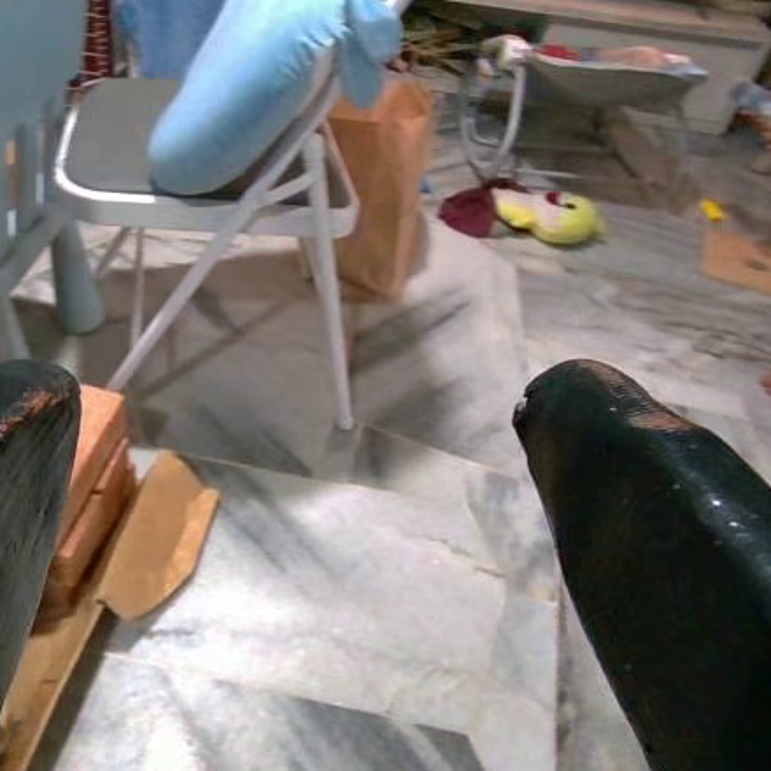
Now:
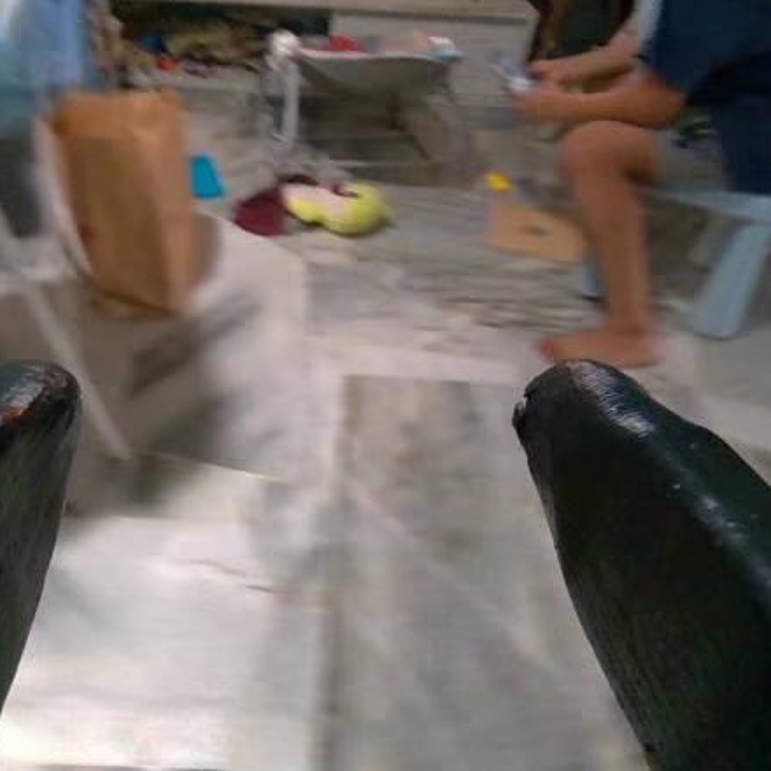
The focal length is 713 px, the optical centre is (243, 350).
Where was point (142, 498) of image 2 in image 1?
[372, 469]
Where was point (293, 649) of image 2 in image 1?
[525, 635]
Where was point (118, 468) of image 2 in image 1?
[345, 438]
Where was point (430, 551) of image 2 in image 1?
hidden
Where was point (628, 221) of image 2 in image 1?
out of view
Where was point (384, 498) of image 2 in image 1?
hidden
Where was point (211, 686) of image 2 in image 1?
[447, 655]
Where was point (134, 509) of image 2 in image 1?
[364, 478]
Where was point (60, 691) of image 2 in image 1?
[305, 634]
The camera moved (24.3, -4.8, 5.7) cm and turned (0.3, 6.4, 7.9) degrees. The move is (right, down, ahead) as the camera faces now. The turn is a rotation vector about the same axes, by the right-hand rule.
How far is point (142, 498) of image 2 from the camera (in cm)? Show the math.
Match in image 1: (372, 469)
Lens distortion: small
Without the rotation = (372, 469) rotated by (-0.3, -6.4, -7.9) degrees = (306, 458)
Disparity in x = 306 - 142 = 164 px
Pixels from centre = 306 - 243 = 63 px
Depth = (focal length × move right - pixels from centre × move ahead) / disparity = (713 × 24.3 - 63 × 5.7) / 164 = (17325.9 - 359.1) / 164 = 16966.8 / 164 = 103.5 cm
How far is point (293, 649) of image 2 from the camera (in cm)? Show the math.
Match in image 1: (525, 635)
Lens distortion: small
Without the rotation = (525, 635) rotated by (-0.3, -6.4, -7.9) degrees = (472, 593)
Disparity in x = 472 - 293 = 179 px
Pixels from centre = 472 - 243 = 229 px
Depth = (focal length × move right - pixels from centre × move ahead) / disparity = (713 × 24.3 - 229 × 5.7) / 179 = (17325.9 - 1305.3) / 179 = 16020.6 / 179 = 89.5 cm
